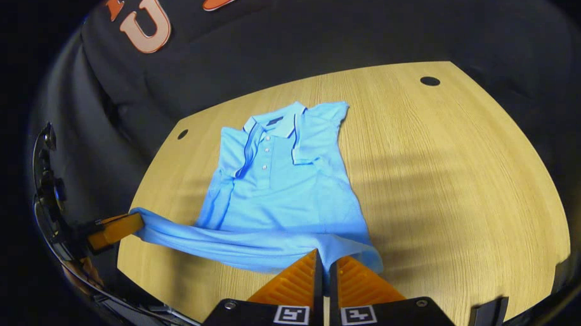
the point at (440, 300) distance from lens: 0.13 meters.
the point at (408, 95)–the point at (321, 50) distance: 0.28 meters.
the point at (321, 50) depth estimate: 0.49 meters.
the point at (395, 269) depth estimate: 0.19 meters.
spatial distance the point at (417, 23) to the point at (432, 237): 0.57 meters.
